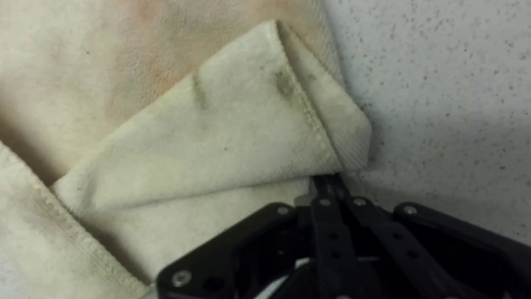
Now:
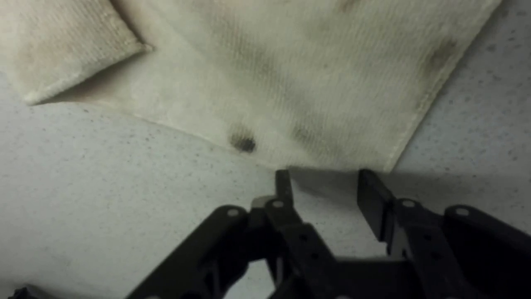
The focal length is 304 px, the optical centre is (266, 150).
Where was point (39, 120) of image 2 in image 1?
out of view
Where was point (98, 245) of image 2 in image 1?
out of view
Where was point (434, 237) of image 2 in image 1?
on the gripper
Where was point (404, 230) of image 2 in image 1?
on the gripper
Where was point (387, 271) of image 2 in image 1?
on the gripper
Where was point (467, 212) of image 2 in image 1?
on the gripper
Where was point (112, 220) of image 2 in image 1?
out of view
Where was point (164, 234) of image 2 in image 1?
out of view
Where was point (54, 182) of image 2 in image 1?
out of view
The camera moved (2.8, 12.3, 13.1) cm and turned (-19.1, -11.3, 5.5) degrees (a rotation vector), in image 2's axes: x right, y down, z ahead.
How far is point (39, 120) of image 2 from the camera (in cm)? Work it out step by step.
In image 1: out of view, so can't triangulate
Estimated depth ≈ 20.5 cm
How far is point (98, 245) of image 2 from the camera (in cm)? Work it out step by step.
In image 1: out of view, so can't triangulate
Estimated depth ≈ 30.6 cm
